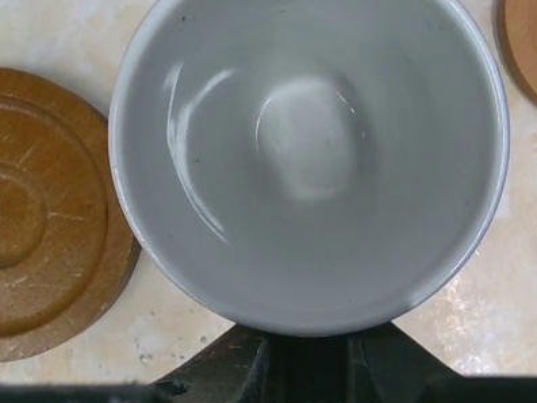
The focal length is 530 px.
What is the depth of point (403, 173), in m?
0.115
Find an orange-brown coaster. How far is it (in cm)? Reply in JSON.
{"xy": [20, 249], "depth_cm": 20.0}
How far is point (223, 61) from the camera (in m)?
0.108
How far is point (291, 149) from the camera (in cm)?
12.3
